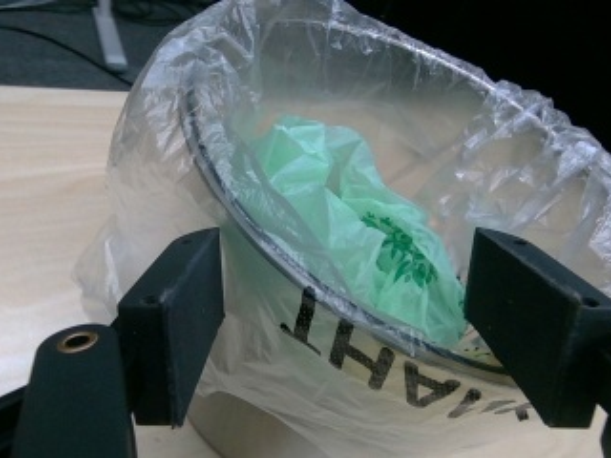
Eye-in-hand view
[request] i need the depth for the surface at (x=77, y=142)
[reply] It's 30.6 centimetres away.
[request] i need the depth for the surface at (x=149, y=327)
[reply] It's 6.4 centimetres away.
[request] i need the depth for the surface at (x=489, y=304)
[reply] It's 9.1 centimetres away.
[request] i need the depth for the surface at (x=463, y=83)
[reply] It's 20.7 centimetres away.
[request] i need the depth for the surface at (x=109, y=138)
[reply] It's 31.7 centimetres away.
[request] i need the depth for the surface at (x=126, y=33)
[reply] It's 172.5 centimetres away.
